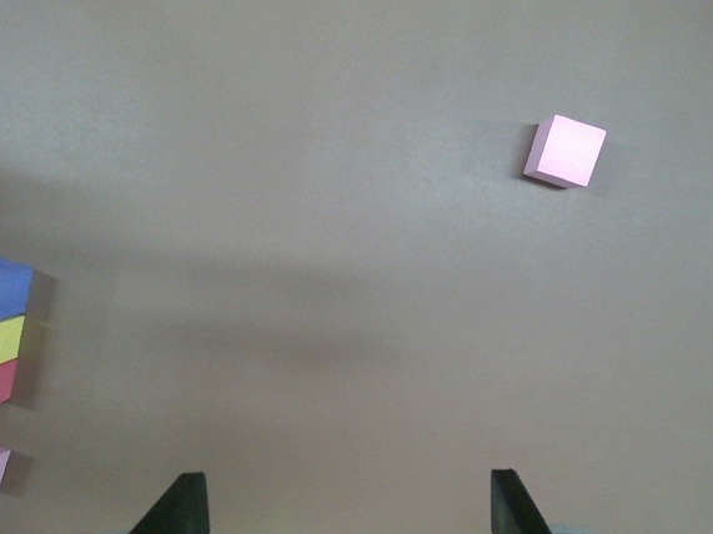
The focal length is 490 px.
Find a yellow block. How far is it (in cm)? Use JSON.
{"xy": [0, 337], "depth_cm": 59.9}
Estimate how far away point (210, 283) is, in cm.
61.7
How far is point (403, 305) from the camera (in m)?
0.618
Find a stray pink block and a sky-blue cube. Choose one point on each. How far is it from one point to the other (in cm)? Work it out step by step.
Stray pink block: at (567, 146), depth ≈ 52.5 cm
Sky-blue cube: at (6, 281), depth ≈ 58.3 cm
Offset across the image ≈ 67.5 cm
Depth offset = 58.3 − 52.5 = 5.8 cm
Distance = √(offset across the image² + depth offset²) = √(67.5² + 5.8²) = 67.7 cm
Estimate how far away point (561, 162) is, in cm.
52.9
